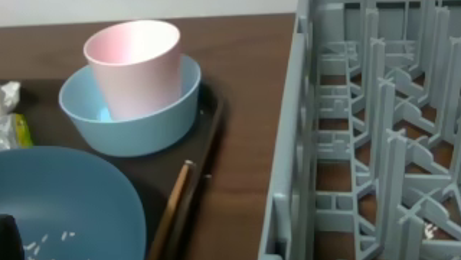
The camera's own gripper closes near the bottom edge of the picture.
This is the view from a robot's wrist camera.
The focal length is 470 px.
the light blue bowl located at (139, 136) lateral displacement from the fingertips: Left: 3.2 in.
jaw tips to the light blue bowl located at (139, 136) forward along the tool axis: 9.4 in.
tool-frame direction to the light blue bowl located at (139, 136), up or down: Down.
